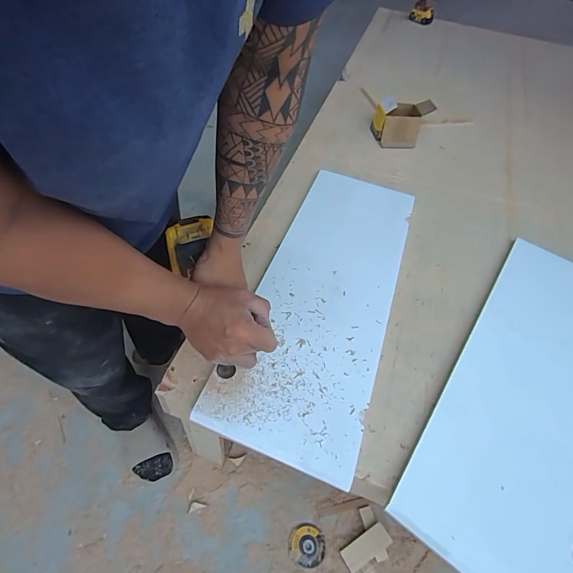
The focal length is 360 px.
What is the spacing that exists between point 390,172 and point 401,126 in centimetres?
18.0

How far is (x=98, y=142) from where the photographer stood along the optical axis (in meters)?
0.20

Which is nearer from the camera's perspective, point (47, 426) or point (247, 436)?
point (247, 436)

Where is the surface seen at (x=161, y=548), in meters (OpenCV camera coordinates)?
(-0.316, 0.652, 0.887)

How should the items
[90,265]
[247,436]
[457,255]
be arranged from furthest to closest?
[457,255] → [247,436] → [90,265]

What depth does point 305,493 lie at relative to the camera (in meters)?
1.00

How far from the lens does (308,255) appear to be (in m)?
0.85

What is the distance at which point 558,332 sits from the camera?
81.7 centimetres

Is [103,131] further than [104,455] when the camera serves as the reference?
No

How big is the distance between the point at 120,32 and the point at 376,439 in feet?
2.11

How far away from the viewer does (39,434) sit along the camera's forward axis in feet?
3.27

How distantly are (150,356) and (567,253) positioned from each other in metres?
1.16

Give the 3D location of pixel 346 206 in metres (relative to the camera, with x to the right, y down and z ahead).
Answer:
(0.160, -0.221, 0.998)

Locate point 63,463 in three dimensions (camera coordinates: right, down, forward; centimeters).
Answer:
(-61.8, 48.9, 96.2)

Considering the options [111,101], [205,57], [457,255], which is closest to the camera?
[111,101]

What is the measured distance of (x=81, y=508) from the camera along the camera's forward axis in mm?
905

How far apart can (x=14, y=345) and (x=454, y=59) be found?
2.03m

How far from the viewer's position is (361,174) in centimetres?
108.9

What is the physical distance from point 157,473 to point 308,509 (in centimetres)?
41.6

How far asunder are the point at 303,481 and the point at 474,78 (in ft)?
5.76

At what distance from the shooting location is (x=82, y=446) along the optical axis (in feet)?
3.25

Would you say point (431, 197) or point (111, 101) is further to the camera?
point (431, 197)

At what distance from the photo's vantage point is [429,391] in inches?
27.68
